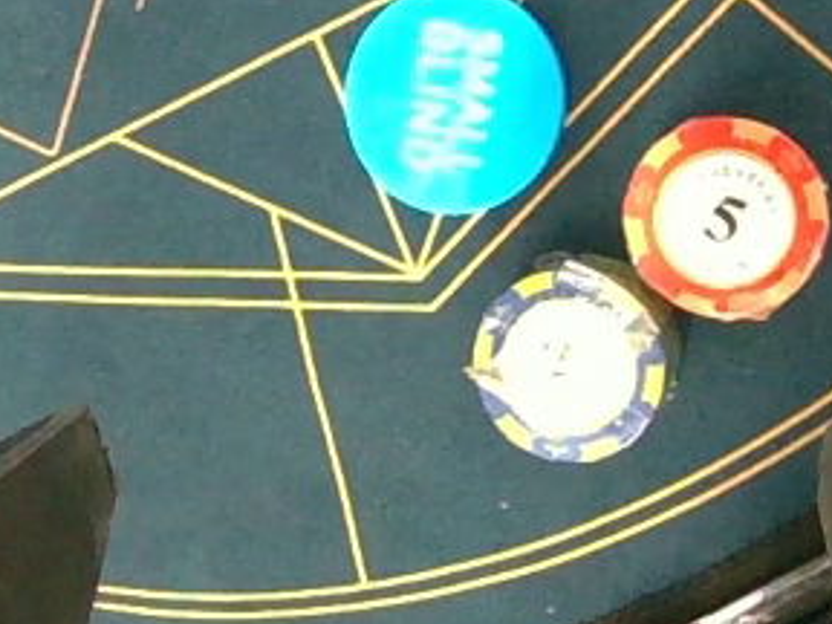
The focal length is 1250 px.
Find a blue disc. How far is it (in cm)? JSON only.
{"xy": [452, 76], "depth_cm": 27.3}
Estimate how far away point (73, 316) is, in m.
0.317
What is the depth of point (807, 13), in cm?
25.4
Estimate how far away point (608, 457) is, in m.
0.280
